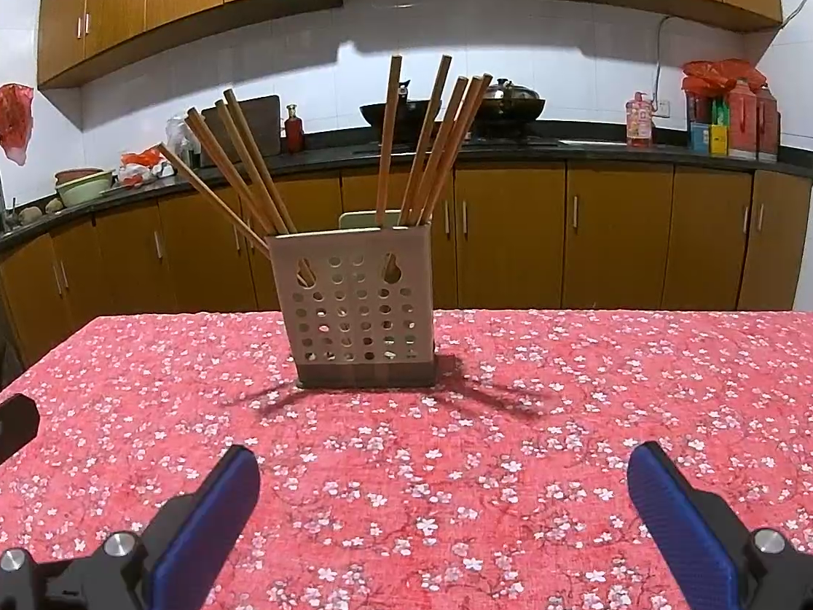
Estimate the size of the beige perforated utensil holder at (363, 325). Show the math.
Physical size ~ 12.8 cm
Edge pixels: (281, 311), (432, 305)
Apparent size = sqrt((432 - 281)**2 + (311 - 305)**2) = 151 px
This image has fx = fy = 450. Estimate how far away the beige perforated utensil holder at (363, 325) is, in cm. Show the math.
Distance from the camera = focal length * physical size / apparent size = 450 * 12.8 / 151 = 38.1 cm
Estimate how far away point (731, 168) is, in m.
1.36
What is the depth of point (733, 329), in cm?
46.7
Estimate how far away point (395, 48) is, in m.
1.69
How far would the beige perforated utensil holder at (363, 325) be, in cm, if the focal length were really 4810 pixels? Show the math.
Distance from the camera = focal length * physical size / apparent size = 4810 * 12.8 / 151 = 407.7 cm
